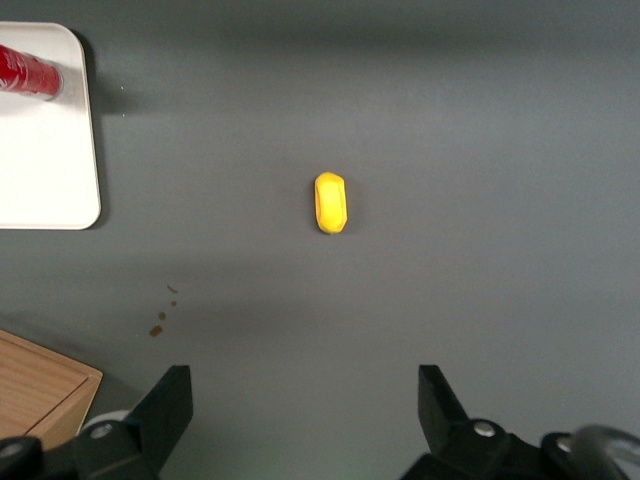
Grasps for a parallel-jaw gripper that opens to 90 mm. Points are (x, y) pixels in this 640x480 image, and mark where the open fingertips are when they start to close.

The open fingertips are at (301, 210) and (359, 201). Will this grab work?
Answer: Yes

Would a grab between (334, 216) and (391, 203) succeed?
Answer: No

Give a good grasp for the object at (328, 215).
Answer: [[309, 203], [351, 201]]

